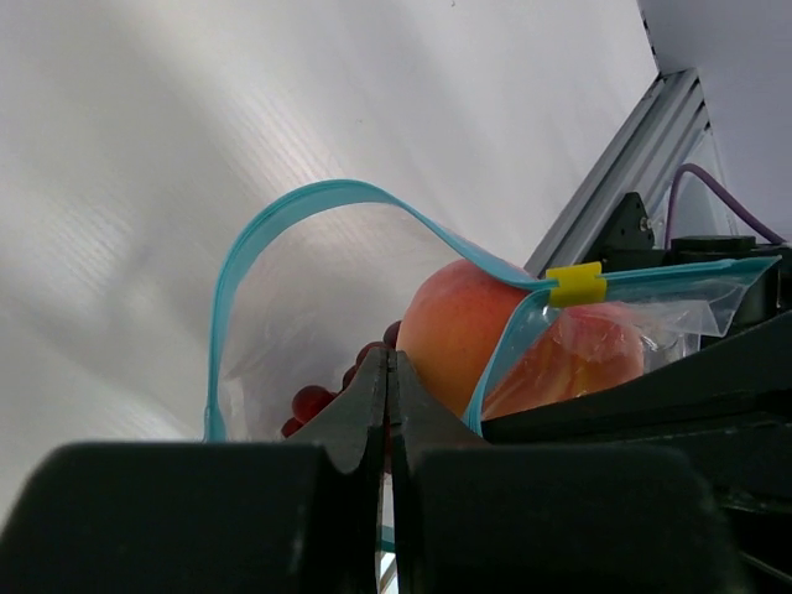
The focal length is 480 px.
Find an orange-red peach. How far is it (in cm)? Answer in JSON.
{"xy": [452, 327], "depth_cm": 13.8}
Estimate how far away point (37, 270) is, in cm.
19.4
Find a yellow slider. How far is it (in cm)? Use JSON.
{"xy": [572, 285], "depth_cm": 12.8}
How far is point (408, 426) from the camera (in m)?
0.087
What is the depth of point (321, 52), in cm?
26.6
